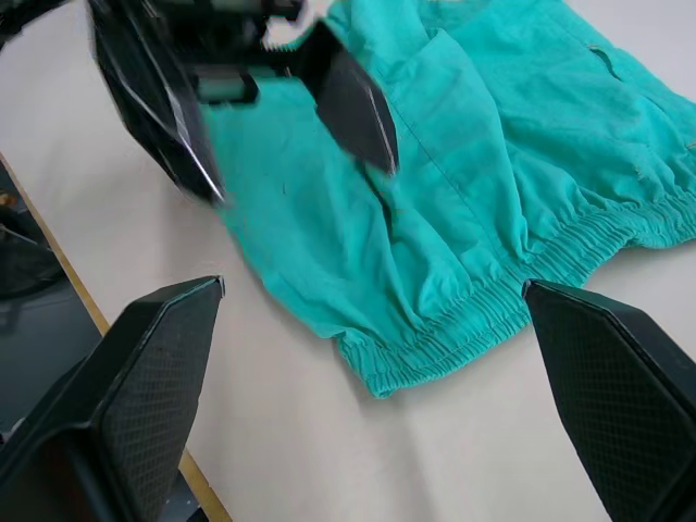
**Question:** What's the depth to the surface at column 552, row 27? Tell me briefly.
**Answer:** About 12.5 inches from the camera.

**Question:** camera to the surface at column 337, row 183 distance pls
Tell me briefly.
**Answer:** Somewhere near 10.1 inches.

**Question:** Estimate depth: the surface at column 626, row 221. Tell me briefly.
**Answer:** Depth: 8.0 inches.

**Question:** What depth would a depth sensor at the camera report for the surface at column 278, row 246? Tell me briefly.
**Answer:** The depth is 9.5 inches.

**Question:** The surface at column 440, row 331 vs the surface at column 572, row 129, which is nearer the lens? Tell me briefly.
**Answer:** The surface at column 440, row 331, it seems.

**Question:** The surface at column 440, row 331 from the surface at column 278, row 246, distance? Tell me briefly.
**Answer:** Best guess: 4.1 inches.

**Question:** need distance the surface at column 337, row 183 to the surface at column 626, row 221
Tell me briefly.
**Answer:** approx 6.0 inches

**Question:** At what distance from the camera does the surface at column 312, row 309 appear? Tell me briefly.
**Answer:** It's about 8.4 inches away.

